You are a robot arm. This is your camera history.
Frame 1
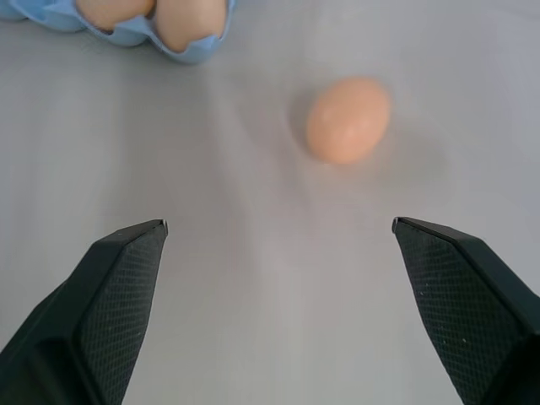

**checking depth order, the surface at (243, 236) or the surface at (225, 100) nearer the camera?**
surface at (243, 236)

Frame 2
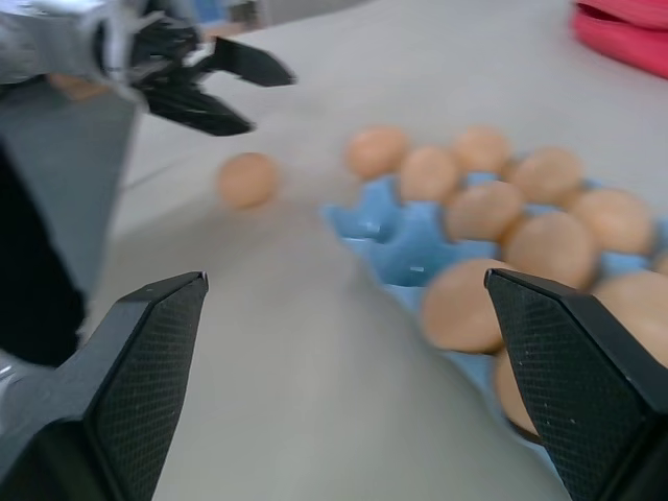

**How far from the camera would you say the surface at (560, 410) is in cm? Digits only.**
7.2

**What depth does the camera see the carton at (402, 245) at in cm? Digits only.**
24.4

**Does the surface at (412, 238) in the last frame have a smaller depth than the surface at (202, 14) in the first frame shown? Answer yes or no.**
no

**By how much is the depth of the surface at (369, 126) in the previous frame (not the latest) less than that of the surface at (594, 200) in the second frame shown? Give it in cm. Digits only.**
3.1

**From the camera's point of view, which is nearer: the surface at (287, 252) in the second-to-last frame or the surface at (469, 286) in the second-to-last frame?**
surface at (469, 286) in the second-to-last frame

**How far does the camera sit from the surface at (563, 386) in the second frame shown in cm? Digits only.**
7.1

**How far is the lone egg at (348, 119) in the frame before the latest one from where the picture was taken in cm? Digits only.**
18.3

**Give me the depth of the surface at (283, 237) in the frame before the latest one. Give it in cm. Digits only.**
18.9

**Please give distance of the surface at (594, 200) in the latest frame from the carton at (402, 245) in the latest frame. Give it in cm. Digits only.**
10.4

